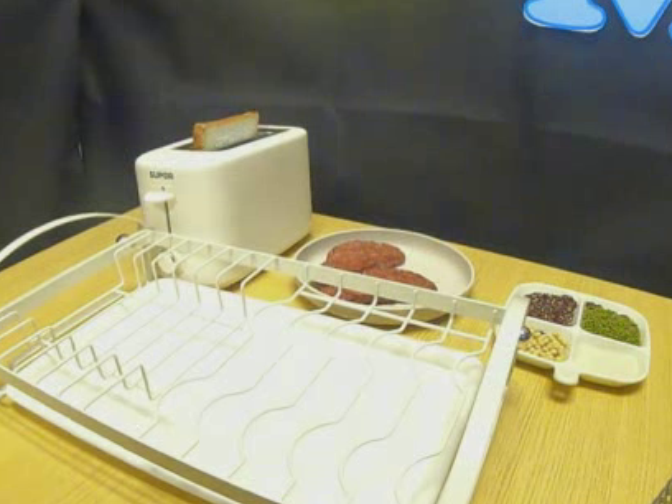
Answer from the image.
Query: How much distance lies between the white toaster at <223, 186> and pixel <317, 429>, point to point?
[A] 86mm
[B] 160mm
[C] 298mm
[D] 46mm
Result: [C]
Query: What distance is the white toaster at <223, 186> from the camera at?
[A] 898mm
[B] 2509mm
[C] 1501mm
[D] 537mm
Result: [D]
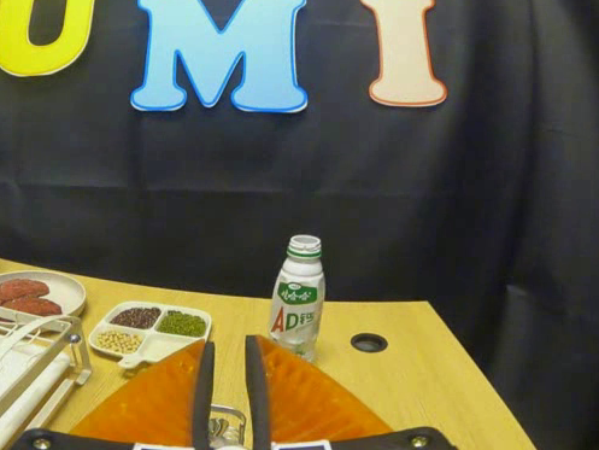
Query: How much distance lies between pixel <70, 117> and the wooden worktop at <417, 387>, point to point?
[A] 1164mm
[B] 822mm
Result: [B]
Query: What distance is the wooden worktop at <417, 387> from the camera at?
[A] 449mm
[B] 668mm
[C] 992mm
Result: [A]
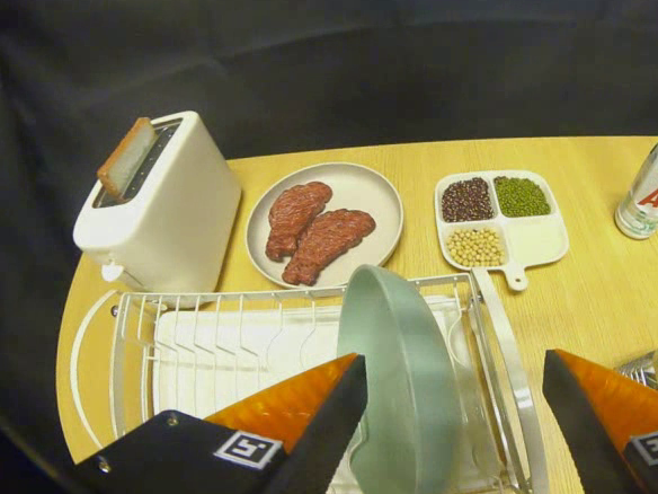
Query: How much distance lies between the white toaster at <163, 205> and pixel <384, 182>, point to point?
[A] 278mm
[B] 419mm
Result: [A]
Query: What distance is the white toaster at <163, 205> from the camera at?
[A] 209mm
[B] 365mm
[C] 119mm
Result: [B]
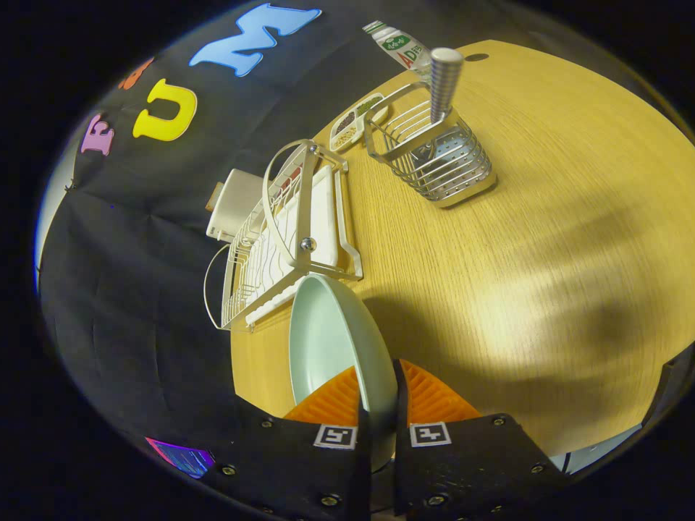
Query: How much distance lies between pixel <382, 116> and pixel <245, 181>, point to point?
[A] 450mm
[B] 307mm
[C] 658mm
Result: [A]
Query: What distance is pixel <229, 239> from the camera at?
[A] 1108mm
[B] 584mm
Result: [B]
